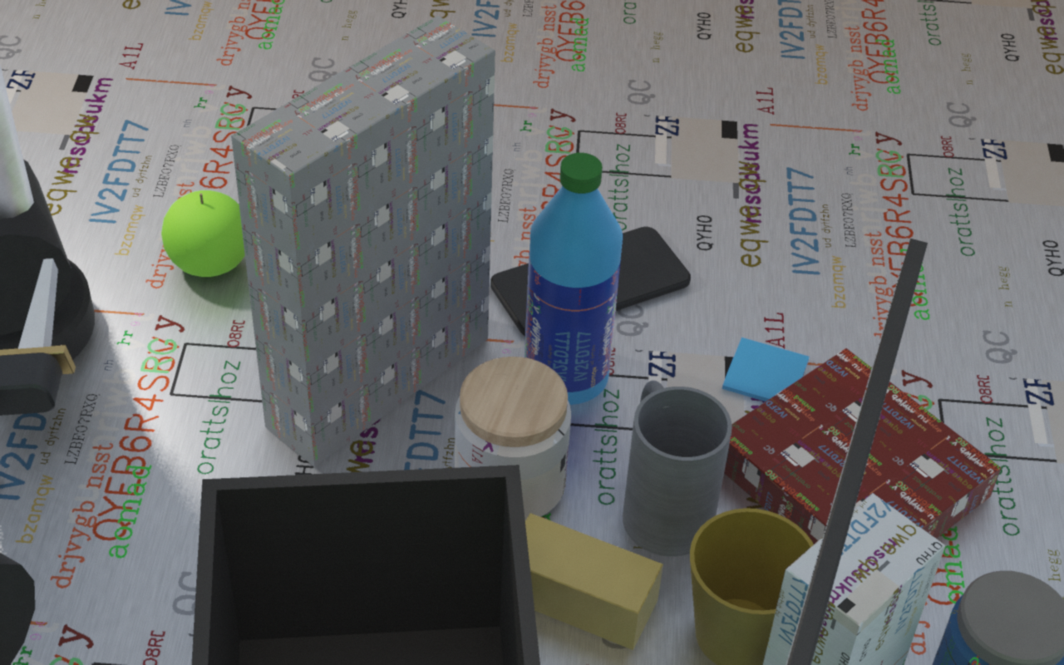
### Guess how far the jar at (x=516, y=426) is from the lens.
1.21 m

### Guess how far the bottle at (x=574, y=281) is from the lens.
1.26 m

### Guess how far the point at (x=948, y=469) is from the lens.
1.28 m

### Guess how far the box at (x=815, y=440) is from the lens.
1.30 m

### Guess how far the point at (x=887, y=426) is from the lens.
1.31 m

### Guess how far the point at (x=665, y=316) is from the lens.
1.43 m

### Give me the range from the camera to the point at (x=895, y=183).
1.56 m

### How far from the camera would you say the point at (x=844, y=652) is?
1.06 m

